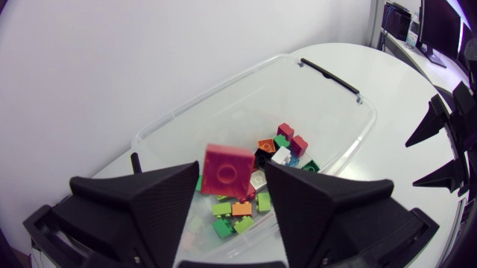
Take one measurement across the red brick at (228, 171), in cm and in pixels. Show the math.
Actual size ~ 2.9 cm
Endpoints: (203, 168), (251, 175)
Size in the image = sqrt((251 - 203)**2 + (175 - 168)**2) = 49 px
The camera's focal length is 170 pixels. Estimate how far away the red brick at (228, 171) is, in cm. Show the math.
Depth = focal length * actual size / size in the image = 170 * 2.9 / 49 = 10.1 cm
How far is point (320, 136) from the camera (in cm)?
26.9
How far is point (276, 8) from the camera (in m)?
0.456
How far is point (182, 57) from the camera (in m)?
0.398
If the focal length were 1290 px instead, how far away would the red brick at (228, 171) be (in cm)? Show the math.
Depth = focal length * actual size / size in the image = 1290 * 2.9 / 49 = 76.3 cm
